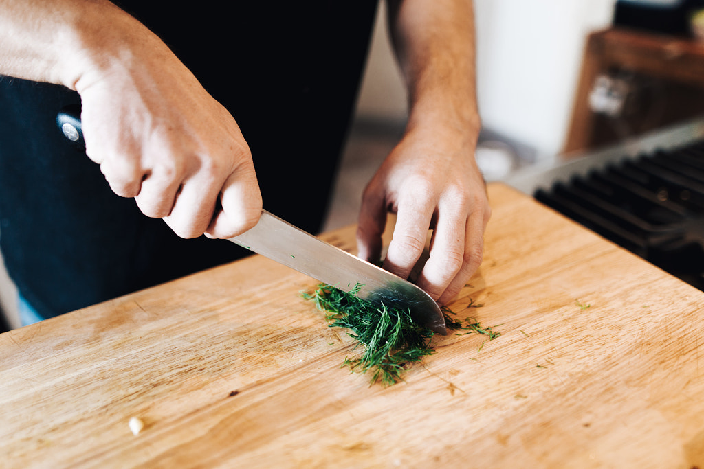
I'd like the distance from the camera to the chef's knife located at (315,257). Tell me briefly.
Around 45.0 centimeters.
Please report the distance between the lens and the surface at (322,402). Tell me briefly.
Approximately 41.7 centimeters.
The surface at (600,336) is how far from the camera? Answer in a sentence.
Its depth is about 46.3 centimeters.
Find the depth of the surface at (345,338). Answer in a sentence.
I'd say 46.9 centimeters.
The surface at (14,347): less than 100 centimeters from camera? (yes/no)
yes
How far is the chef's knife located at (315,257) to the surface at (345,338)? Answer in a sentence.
That's roughly 6.7 centimeters.
